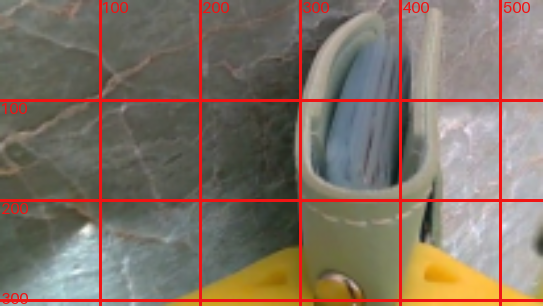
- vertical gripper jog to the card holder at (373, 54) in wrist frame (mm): up: 28
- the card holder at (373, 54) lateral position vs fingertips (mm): right: 4
